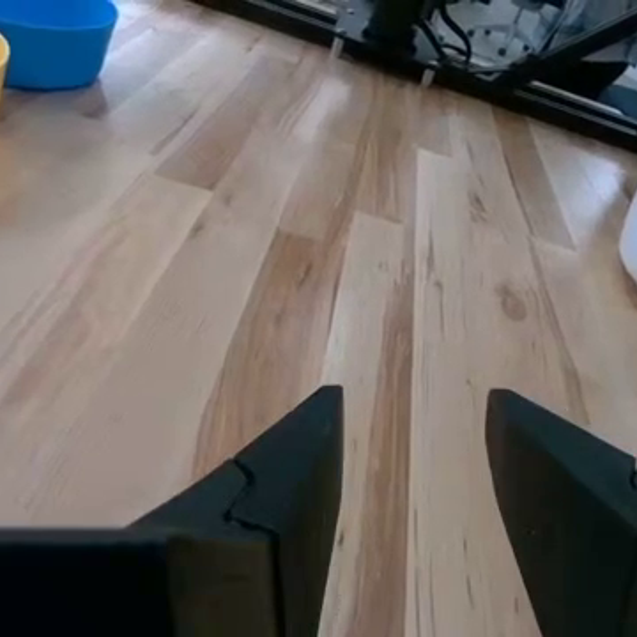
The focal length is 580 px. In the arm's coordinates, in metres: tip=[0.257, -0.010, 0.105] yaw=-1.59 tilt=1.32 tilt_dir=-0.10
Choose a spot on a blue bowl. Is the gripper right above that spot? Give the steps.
Blue bowl: pixel (46, 36)
Going straight down, the gripper lands: below the image
Offset right in the image ≈ -0.210 m
Offset up in the image ≈ 0.315 m
Image right, in the arm's axes = (cos(yaw), sin(yaw)) = (cos(-1.59), sin(-1.59)) = (-0.019, -1.000)
Image up, in the arm's axes = (-sin(yaw), cos(yaw)) = (1.000, -0.019)
Move = offset right · image right + offset up · image up = -0.210 · (-0.019, -1.000) + 0.315 · (1.000, -0.019) = (0.319, 0.204) m
Target = tip + move = (0.257, -0.010) + (0.319, 0.204) = (0.576, 0.194) m
Distance to move = √(0.319² + 0.204²) = 0.379 m
Lined up (within 0.02 m)? 0.379 ≥ 0.02, so no
